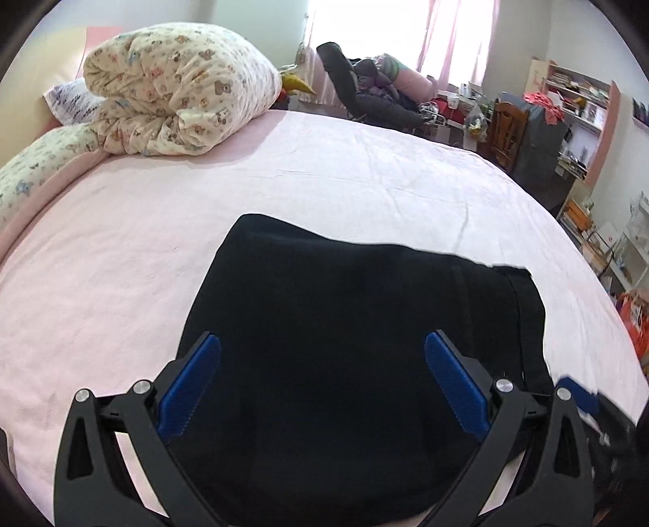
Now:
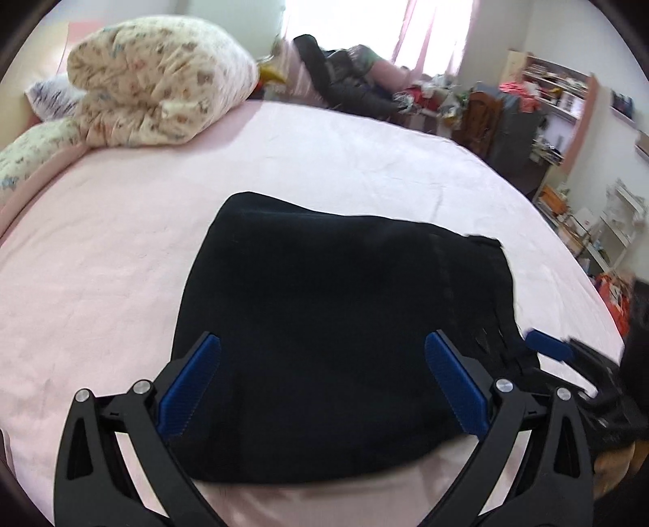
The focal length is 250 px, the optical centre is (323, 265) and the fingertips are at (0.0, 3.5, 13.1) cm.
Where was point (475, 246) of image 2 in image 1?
[500, 278]
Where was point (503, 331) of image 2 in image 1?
[527, 373]
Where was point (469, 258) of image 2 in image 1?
[493, 291]
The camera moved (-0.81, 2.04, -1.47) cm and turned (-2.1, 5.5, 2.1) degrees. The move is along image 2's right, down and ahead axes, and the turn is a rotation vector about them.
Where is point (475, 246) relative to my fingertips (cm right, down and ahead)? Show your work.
Same point in image 1: (500, 278)
Lens distortion: too large to triangulate
Estimated depth ≈ 23.2 cm
Right of the camera ≈ 16.2 cm
Down from the camera ≈ -2.1 cm
Offset = (right, down, depth) - fingertips = (16.2, -2.1, 23.2) - (0.0, 3.5, 13.1) = (16.2, -5.6, 10.1) cm
Between the fingers? no
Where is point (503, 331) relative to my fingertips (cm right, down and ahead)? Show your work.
Same point in image 1: (527, 373)
Lens distortion: too large to triangulate
Estimated depth ≈ 19.1 cm
Right of the camera ≈ 17.6 cm
Down from the camera ≈ 6.4 cm
Offset = (right, down, depth) - fingertips = (17.6, 6.4, 19.1) - (0.0, 3.5, 13.1) = (17.6, 2.9, 6.0) cm
Between the fingers? no
